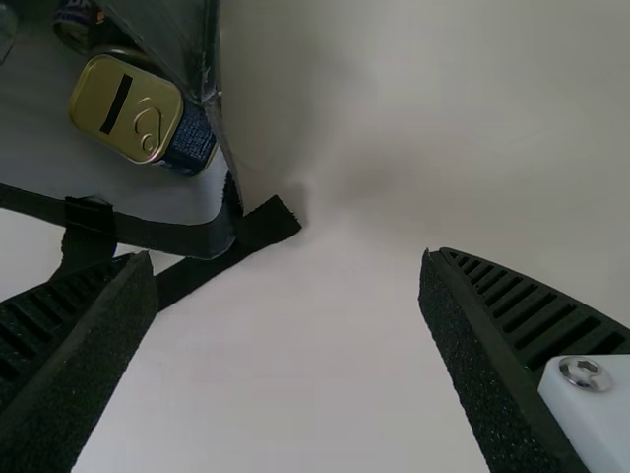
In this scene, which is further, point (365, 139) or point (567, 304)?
point (365, 139)

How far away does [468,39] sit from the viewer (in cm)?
23.1

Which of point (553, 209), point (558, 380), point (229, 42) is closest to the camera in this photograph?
point (558, 380)

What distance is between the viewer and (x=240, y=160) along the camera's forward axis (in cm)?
27.4

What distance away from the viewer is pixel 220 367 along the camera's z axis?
23.8cm

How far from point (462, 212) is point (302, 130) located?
0.12m

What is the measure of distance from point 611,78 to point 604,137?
0.03 metres

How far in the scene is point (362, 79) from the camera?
0.25 m

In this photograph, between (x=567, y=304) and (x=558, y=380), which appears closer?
(x=558, y=380)

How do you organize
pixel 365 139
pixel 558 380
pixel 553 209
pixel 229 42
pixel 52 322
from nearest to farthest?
pixel 558 380 < pixel 52 322 < pixel 553 209 < pixel 365 139 < pixel 229 42

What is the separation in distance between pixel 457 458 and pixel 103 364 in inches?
6.50

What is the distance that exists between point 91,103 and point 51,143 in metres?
0.04

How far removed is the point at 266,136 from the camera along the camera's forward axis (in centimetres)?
27.1

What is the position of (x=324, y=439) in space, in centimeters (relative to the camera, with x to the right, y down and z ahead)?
(0.5, 10.8, 20.4)

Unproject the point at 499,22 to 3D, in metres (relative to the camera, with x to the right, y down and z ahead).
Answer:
(0.109, -0.126, 0.226)

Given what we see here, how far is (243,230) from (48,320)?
15.0cm

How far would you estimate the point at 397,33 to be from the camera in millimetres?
251

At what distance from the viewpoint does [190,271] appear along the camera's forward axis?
0.862ft

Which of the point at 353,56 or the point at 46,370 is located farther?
the point at 353,56

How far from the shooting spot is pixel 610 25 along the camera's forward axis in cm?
20.2

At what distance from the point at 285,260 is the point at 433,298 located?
0.14m

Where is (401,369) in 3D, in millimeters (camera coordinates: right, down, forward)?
(44, 68, 198)

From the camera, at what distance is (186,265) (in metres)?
0.27
